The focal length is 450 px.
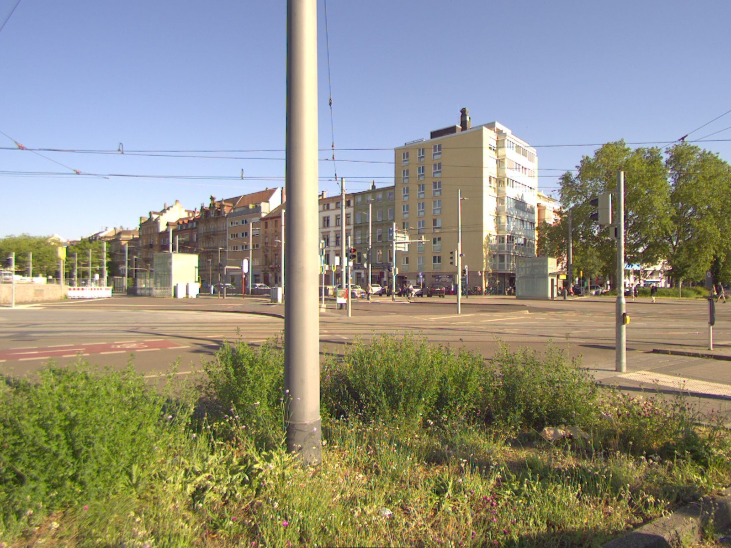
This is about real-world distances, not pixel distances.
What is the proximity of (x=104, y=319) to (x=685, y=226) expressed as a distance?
72.0 m

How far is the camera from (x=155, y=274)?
4516 cm

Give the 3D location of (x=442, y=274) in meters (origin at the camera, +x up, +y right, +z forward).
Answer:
(-0.05, 11.51, 66.97)

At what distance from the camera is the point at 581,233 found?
61.6m

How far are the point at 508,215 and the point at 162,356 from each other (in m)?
64.3

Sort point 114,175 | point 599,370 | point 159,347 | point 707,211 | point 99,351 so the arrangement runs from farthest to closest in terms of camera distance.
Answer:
point 707,211 > point 114,175 > point 159,347 > point 99,351 > point 599,370

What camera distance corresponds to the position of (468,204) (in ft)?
211

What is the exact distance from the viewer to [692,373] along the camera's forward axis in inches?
296

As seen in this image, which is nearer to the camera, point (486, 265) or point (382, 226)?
point (486, 265)

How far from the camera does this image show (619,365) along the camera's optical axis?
8073mm

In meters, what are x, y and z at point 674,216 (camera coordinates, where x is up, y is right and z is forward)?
(8.07, 45.19, 65.85)

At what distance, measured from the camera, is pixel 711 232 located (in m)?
53.6

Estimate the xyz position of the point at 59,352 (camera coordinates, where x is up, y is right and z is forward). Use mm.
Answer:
(-1566, -6368, 9350)

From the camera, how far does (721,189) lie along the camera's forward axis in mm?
56518

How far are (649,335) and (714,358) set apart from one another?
395 centimetres

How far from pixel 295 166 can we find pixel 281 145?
18 centimetres

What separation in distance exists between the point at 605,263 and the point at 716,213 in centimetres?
1670

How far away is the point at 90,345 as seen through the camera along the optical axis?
10450mm

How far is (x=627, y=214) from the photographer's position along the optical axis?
203ft

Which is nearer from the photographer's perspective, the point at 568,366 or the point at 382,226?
the point at 568,366

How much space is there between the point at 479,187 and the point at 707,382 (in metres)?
58.9

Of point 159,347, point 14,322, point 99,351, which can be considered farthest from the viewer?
point 14,322
